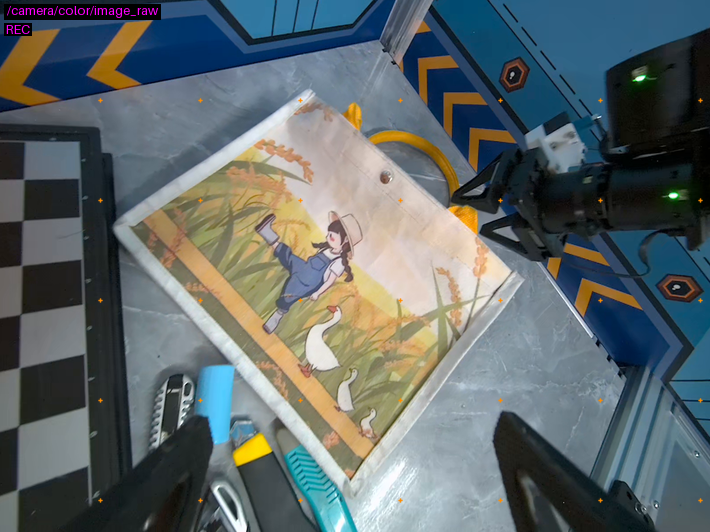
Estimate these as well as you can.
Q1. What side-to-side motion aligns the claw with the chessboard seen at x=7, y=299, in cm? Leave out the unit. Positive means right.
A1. -25.3

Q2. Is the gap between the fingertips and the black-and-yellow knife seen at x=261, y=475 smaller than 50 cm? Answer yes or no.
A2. Yes.

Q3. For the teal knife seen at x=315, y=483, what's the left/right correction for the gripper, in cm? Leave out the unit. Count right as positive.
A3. -3.7

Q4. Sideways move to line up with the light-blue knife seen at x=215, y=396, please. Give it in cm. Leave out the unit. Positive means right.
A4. -12.1

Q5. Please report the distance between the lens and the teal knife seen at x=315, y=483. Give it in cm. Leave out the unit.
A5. 27.1

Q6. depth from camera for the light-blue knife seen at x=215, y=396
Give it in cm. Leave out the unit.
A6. 25.6

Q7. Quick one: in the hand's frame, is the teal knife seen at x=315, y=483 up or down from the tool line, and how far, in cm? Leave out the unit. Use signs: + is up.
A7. -20.4

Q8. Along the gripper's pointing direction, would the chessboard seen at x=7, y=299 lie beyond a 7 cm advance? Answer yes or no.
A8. Yes.

